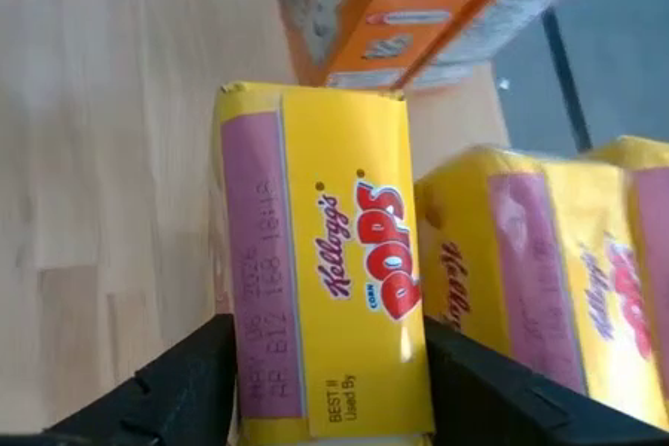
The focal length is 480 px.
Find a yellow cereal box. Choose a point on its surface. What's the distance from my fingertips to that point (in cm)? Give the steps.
Where the fingertips would meet: pixel (325, 332), depth ≈ 10.9 cm
Yellow cereal box: pixel (311, 143), depth ≈ 9.3 cm
Forward = object depth − fingertip depth = 9.3 − 10.9 = -1.6 cm
Right of the fingertips ≈ -0.4 cm
Down from the fingertips ≈ -3.9 cm
Total distance = √(forward² + right² + down²) = √((-1.6)² + (-0.4)² + (-3.9)²) = 4.2 cm
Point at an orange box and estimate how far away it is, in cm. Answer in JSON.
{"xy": [364, 26], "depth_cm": 17.6}
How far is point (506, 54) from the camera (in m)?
1.68
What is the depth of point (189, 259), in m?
0.21
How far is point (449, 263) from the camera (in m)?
0.12
